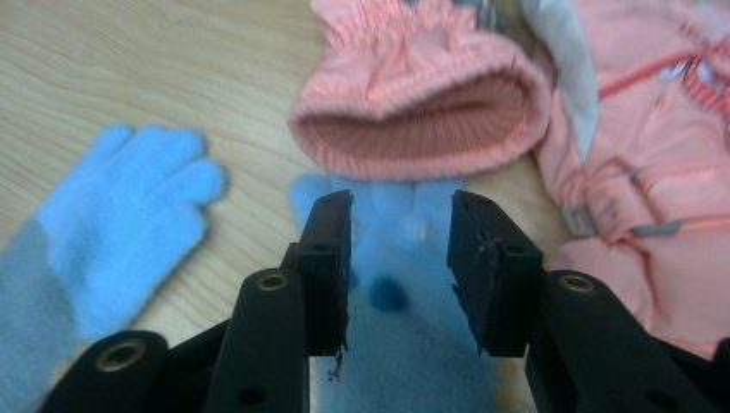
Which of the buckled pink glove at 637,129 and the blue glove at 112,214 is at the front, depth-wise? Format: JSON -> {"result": "buckled pink glove"}
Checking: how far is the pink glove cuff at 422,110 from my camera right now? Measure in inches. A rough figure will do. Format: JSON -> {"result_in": 6}
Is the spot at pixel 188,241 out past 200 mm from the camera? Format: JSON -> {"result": false}
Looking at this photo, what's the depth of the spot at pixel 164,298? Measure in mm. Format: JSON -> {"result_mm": 151}
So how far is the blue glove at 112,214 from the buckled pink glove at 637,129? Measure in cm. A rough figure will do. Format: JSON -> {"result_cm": 20}
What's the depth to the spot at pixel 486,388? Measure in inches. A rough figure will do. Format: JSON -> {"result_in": 5}
